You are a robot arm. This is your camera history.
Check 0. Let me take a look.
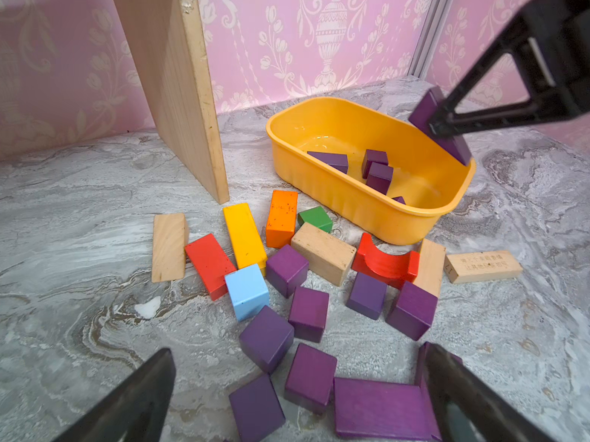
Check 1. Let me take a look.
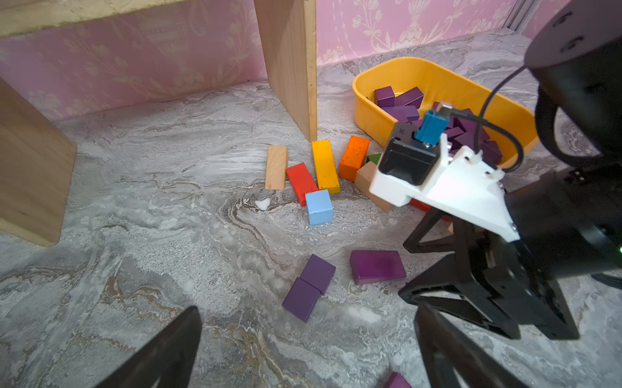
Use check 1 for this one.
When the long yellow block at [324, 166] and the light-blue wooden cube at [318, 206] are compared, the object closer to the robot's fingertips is the light-blue wooden cube.
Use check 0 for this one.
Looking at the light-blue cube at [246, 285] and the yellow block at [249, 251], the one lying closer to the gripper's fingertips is the light-blue cube.
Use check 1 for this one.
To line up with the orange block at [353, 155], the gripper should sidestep right.
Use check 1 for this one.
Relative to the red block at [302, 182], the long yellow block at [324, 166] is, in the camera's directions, 3.3 cm right, 2.4 cm up and 1.6 cm forward.
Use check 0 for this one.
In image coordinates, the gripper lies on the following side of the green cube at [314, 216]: left.
